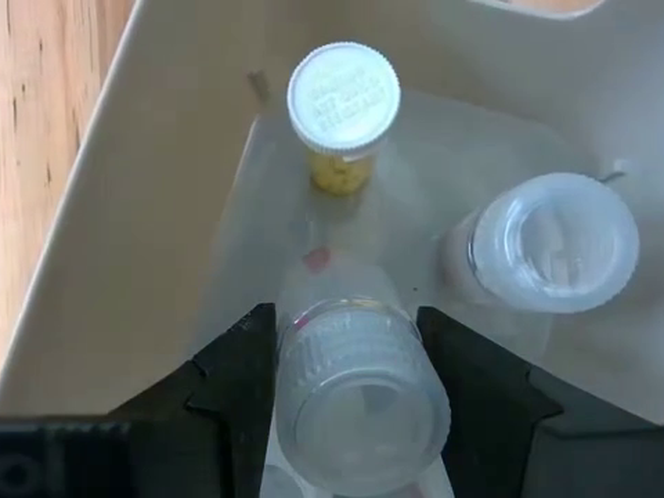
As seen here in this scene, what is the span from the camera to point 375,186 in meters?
0.164

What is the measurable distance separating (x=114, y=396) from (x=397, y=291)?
94 millimetres

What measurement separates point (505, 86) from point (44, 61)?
0.176 meters

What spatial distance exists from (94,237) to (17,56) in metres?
0.136

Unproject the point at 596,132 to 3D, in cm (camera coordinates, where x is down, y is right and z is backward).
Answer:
(-3.8, 8.5, -14.8)

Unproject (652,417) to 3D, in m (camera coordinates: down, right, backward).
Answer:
(0.038, 0.071, -0.102)

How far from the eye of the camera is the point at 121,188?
98mm

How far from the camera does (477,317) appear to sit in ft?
0.511

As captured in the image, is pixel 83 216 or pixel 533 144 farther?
pixel 533 144

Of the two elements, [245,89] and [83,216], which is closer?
[83,216]

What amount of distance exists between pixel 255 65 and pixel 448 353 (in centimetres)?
10.4

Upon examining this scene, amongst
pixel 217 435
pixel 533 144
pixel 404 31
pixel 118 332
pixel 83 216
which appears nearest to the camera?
pixel 217 435

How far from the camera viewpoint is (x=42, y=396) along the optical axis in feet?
0.296

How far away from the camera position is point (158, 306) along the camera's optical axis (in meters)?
0.131

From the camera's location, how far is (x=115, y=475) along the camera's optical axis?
0.036m

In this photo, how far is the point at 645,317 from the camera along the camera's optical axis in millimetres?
113

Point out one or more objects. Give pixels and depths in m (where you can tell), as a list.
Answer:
- white cap (343,104): 0.104 m
- clear pill bottle (357,394)

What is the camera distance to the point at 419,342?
9.0 centimetres
